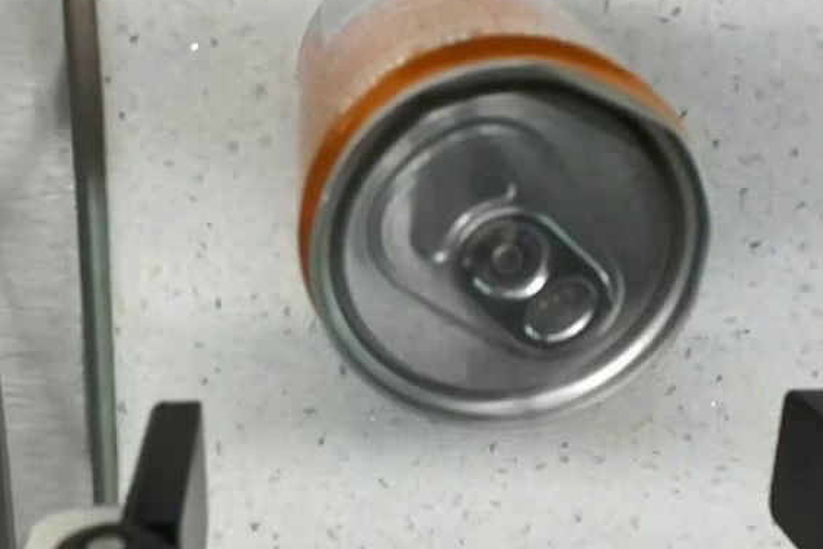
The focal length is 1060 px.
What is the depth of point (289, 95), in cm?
23.8
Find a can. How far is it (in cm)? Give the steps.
Position in the image: (503, 201)
Opposite edges: (302, 179), (698, 179)
Size in the image = 698 - 302 = 396 px
Real size ~ 5.2 cm
Distance from the camera = focal length * real size / size in the image = 1060 * 5.2 / 396 = 13.9 cm
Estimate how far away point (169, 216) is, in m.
0.251
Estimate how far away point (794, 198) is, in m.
0.251
